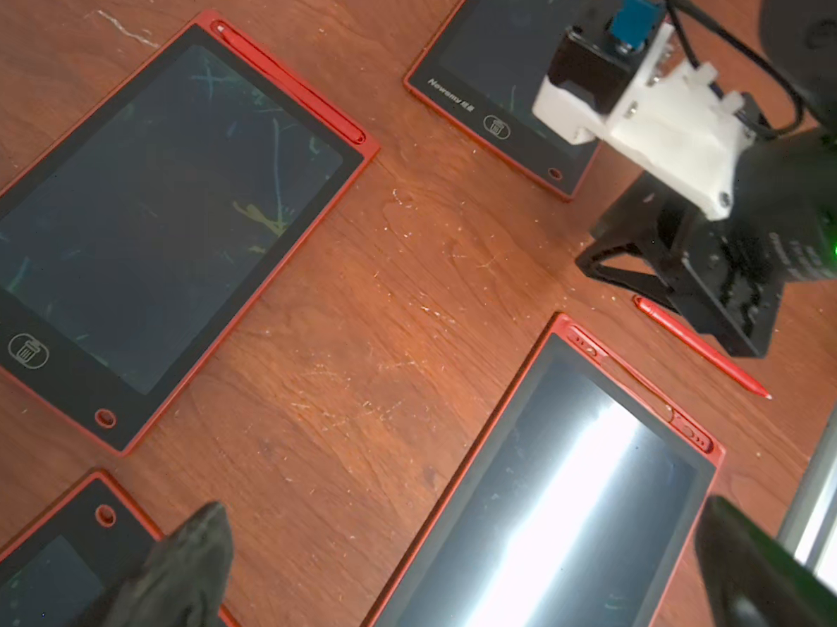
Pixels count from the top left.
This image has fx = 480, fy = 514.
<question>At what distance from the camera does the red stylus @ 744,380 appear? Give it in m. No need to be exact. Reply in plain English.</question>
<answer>Roughly 0.33 meters from the viewpoint.</answer>
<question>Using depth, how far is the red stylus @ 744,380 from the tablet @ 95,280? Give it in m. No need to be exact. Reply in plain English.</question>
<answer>I'd say 0.41 meters.</answer>
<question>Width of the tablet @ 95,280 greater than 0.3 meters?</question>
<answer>No.</answer>
